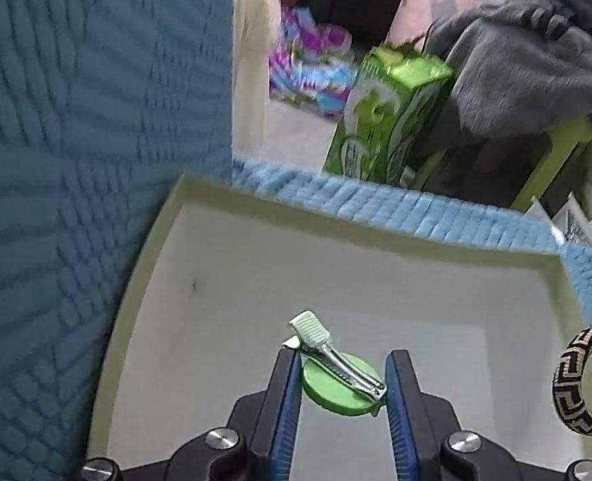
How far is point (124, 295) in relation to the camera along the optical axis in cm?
17.2

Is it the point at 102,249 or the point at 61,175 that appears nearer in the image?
the point at 61,175

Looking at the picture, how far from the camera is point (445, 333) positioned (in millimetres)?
300

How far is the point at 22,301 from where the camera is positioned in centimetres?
9.8

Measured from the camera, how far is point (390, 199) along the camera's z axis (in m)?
0.387

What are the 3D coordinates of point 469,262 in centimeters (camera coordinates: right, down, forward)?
(10.2, 1.3, 23.0)

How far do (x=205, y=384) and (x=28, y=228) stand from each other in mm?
181

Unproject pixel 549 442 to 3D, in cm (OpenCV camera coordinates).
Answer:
(14.9, 12.2, 19.4)

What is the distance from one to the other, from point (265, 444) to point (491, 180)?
1093 mm

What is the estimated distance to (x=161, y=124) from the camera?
0.627 feet

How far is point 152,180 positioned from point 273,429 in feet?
0.479

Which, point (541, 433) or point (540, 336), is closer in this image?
point (541, 433)

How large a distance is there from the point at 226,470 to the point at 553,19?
78.3cm

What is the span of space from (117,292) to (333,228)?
0.385 ft

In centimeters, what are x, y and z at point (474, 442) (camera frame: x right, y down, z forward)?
(3.5, 4.1, 7.1)

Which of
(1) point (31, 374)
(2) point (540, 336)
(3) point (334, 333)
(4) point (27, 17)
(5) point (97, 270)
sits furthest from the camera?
(3) point (334, 333)

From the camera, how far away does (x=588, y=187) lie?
0.739 metres

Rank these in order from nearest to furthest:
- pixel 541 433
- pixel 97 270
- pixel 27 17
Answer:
1. pixel 27 17
2. pixel 97 270
3. pixel 541 433

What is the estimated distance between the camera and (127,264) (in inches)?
6.86

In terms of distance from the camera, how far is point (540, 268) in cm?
23.0

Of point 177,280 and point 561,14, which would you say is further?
point 561,14

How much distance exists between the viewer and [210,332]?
275 millimetres

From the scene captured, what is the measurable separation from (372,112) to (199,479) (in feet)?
2.460
